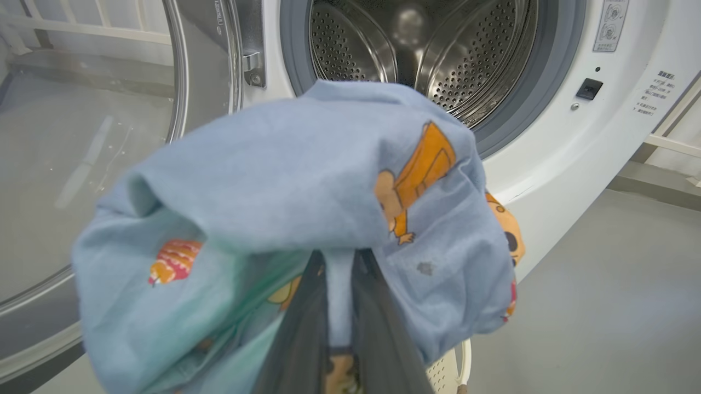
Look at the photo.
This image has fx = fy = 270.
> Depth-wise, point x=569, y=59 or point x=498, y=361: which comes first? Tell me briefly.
That would be point x=569, y=59.
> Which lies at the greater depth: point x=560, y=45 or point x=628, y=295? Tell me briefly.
That's point x=628, y=295.
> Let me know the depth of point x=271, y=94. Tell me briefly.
I'd say 13.8 inches.
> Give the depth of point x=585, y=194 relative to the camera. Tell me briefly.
About 14.2 inches from the camera.
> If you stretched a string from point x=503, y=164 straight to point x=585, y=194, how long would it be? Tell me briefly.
Straight line: 4.7 inches.
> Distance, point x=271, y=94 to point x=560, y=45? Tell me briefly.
Straight line: 13.2 inches.
